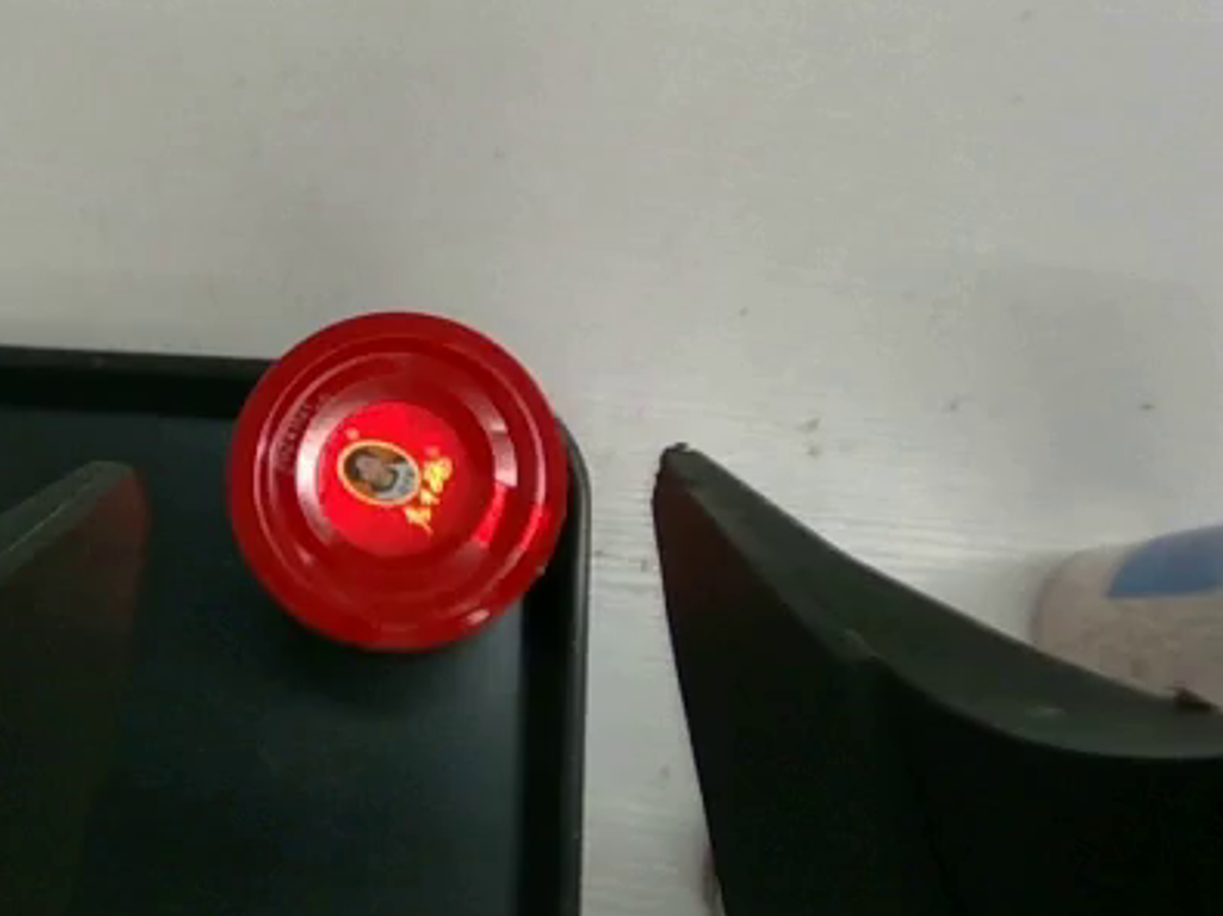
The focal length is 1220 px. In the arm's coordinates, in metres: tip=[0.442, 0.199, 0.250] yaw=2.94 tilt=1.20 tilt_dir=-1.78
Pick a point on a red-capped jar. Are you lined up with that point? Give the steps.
Red-capped jar: pixel (400, 456)
Going straight down, the gripper lands at: (413, 575)
Gap right in the picture ≈ -0.002 m
Gap up in the picture ≈ 0.022 m
Picture right, in the arm's axes = (cos(yaw), sin(yaw)) = (cos(2.94), sin(2.94)) = (-0.980, 0.200)
Picture up, in the arm's axes = (-sin(yaw), cos(yaw)) = (-0.200, -0.980)
Move = gap right * picture right + gap up * picture up = -0.002 * (-0.980, 0.200) + 0.022 * (-0.200, -0.980) = (-0.002, -0.022) m
New position = tip + move = (0.442, 0.199) + (-0.002, -0.022) = (0.440, 0.177) m
Distance to move = sqrt((-0.002)^2 + (-0.022)^2) = 0.022 m
Lined up (within 0.02 m)? 0.022 >= 0.02, so no
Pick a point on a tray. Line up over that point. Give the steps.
Tray: pixel (339, 830)
Going straight down, the gripper lands at: (413, 575)
Gap right in the picture ≈ -0.025 m
Gap up in the picture ≈ -0.053 m
Picture right, in the arm's axes = (cos(yaw), sin(yaw)) = (cos(2.94), sin(2.94)) = (-0.980, 0.200)
Picture up, in the arm's axes = (-sin(yaw), cos(yaw)) = (-0.200, -0.980)
Move = gap right * picture right + gap up * picture up = -0.025 * (-0.980, 0.200) + (-0.053) * (-0.200, -0.980) = (0.035, 0.047) m
New position = tip + move = (0.442, 0.199) + (0.035, 0.047) = (0.477, 0.246) m
Distance to move = sqrt(0.035^2 + 0.047^2) = 0.059 m
Lined up before moving (within 0.02 m)? 0.059 >= 0.02, so no
